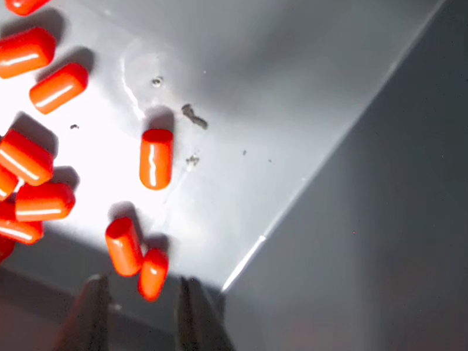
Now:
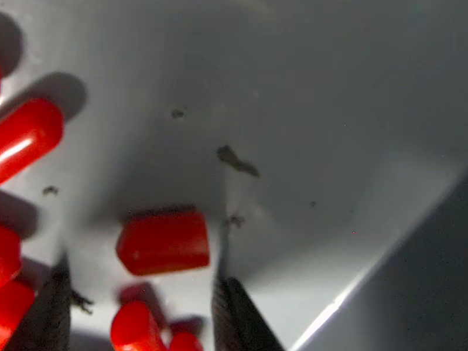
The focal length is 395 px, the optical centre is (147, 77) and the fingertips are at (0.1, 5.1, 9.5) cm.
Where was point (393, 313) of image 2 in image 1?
[302, 253]
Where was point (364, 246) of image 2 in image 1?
[280, 188]
